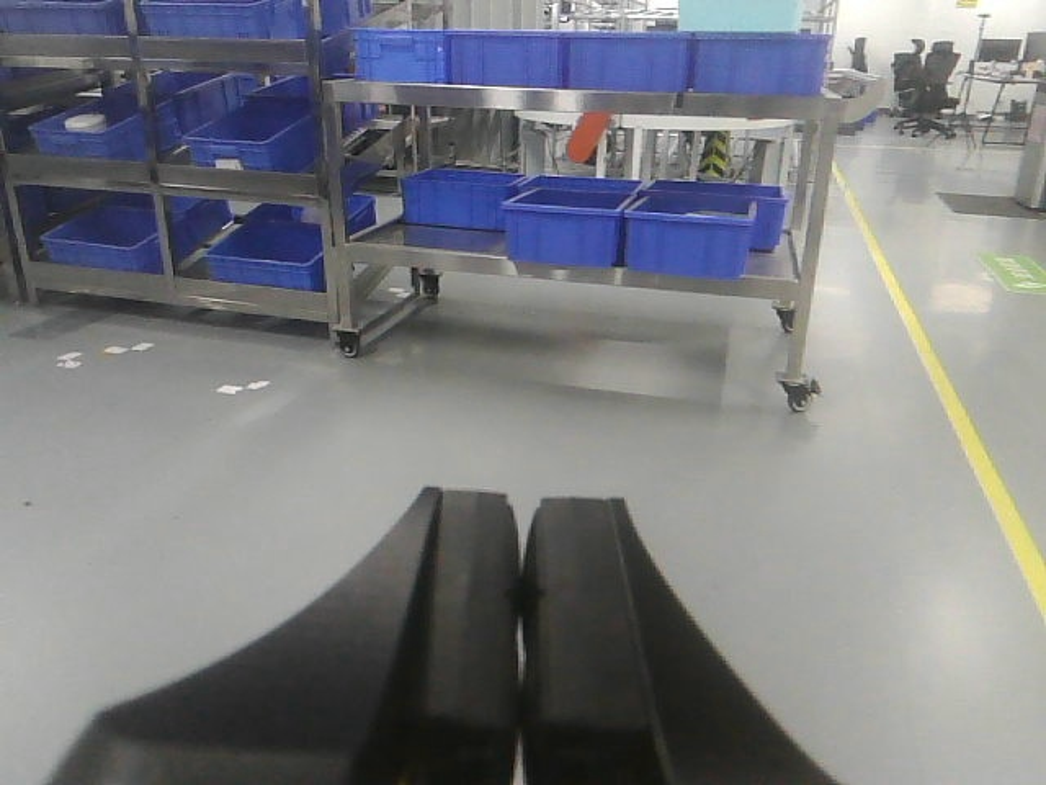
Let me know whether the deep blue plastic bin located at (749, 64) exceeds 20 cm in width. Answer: No.
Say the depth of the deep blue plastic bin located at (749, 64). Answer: 85.1 in.
